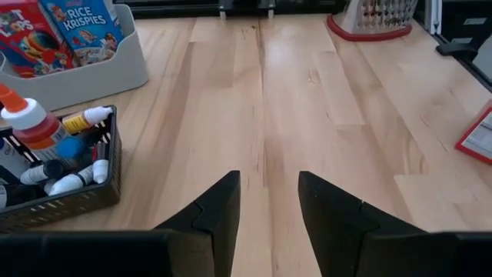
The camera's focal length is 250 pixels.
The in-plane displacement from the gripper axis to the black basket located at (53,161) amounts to 0.199 m to the left and 0.044 m down.
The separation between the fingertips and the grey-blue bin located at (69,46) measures 0.413 m.
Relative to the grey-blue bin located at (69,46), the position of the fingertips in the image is lower.
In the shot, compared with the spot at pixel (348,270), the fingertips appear higher.
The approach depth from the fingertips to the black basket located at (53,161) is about 0.120 m.
